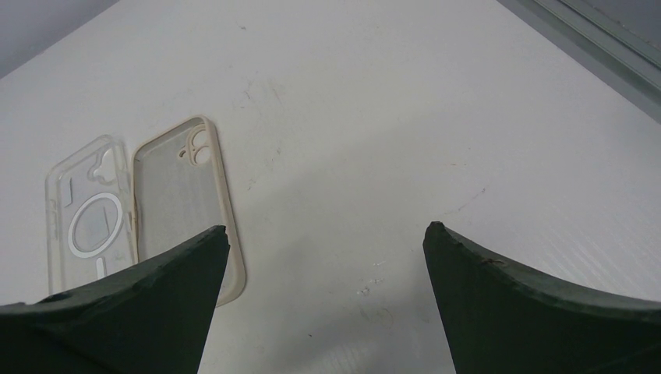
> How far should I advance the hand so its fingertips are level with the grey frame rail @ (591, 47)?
In the pointing direction, the distance still to close between the jaws and the grey frame rail @ (591, 47) is 12.0 cm.
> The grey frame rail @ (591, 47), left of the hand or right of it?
Relative to the gripper, the grey frame rail @ (591, 47) is on the right.
